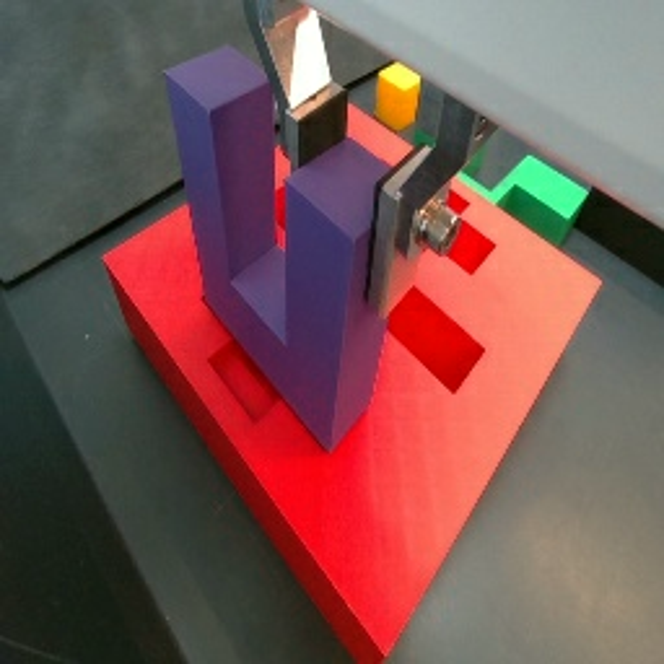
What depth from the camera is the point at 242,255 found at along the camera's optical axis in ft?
0.653

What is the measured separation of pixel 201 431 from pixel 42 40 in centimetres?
26.9

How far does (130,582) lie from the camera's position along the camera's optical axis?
19.9 centimetres

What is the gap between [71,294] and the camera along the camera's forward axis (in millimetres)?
308

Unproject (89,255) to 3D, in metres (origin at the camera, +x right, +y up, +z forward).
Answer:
(-0.192, 0.049, 0.329)

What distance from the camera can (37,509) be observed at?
0.169m

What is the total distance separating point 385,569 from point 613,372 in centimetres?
23.4

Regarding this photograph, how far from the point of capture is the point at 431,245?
114mm

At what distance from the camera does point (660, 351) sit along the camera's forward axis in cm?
31.1

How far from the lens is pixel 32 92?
309 mm

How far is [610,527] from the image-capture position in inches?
9.45

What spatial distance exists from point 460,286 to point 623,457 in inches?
5.45

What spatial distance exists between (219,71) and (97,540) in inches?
6.79

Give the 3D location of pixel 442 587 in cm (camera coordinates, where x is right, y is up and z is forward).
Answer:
(6.4, -10.3, 21.9)

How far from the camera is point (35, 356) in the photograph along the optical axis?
278 mm

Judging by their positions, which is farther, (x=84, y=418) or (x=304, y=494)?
(x=84, y=418)

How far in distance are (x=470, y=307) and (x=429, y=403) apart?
0.063 m

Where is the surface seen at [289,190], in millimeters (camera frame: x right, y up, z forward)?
(-11, 34, 129)

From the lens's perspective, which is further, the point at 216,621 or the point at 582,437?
the point at 582,437

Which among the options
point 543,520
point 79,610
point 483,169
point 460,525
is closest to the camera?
point 79,610

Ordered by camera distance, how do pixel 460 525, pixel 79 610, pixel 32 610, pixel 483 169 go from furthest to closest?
pixel 483 169, pixel 460 525, pixel 79 610, pixel 32 610

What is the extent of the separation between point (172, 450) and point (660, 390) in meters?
0.341

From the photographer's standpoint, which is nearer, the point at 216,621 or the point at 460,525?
the point at 460,525
